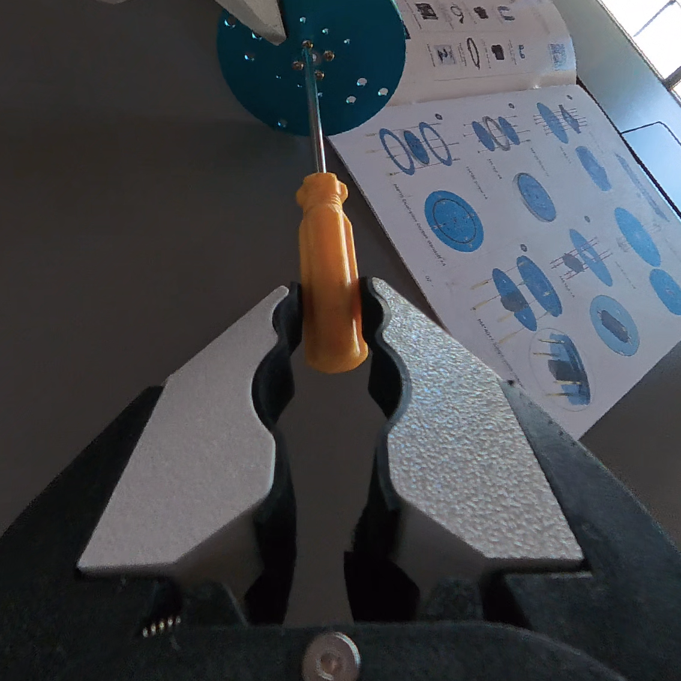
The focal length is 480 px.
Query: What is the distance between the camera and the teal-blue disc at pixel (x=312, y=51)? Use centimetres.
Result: About 20.1 cm from the camera.
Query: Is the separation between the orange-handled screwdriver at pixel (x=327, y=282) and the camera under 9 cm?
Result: No
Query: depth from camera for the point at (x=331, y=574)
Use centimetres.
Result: Approximately 16.7 cm.
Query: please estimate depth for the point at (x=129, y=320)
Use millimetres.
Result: Depth: 170 mm.
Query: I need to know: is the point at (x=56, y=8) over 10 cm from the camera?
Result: Yes
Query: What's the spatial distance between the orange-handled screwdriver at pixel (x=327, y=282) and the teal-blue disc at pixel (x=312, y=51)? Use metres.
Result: Roughly 0.122 m.
